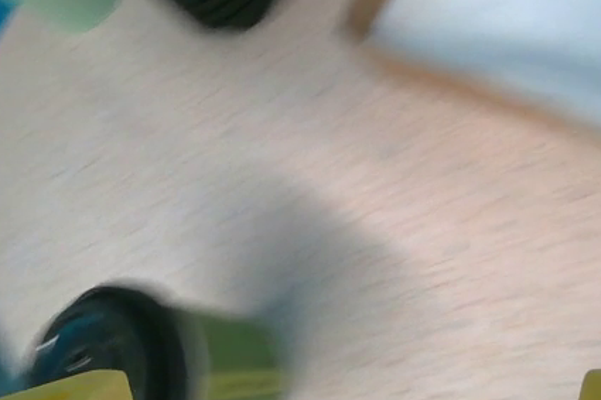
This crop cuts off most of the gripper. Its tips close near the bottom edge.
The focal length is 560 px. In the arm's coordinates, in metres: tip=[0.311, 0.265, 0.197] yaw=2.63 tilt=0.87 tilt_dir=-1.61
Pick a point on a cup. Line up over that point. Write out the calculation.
Cup: at (204, 371)
Going straight down, the gripper lands at: (552, 371)
Error right in the picture: about -0.126 m
Error up in the picture: about 0.002 m
Picture right, in the arm's axes = (cos(yaw), sin(yaw)) = (cos(2.63), sin(2.63)) = (-0.872, 0.490)
Picture up, in the arm's axes = (-sin(yaw), cos(yaw)) = (-0.490, -0.872)
Move = error right * picture right + error up * picture up = -0.126 * (-0.872, 0.490) + 0.002 * (-0.490, -0.872) = (0.109, -0.063) m
New position = tip + move = (0.311, 0.265) + (0.109, -0.063) = (0.420, 0.202) m
Distance to move = sqrt(0.109^2 + (-0.063)^2) = 0.126 m
Lined up before the move (within 0.02 m)? 0.126 >= 0.02, so no
